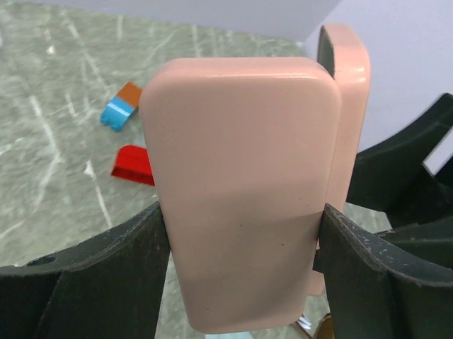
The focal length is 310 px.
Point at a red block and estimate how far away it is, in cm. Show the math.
Position in the image: (132, 169)
Opposite edges: (132, 180), (140, 147)
Apparent size = √((140 − 132)² + (180 − 147)²) = 34 px
Real size ≈ 4.7 cm
Depth = focal length × real size / apparent size = 310 × 4.7 / 34 = 42.9 cm
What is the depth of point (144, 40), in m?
0.548
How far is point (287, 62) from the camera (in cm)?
9.9
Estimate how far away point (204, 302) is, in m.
0.154
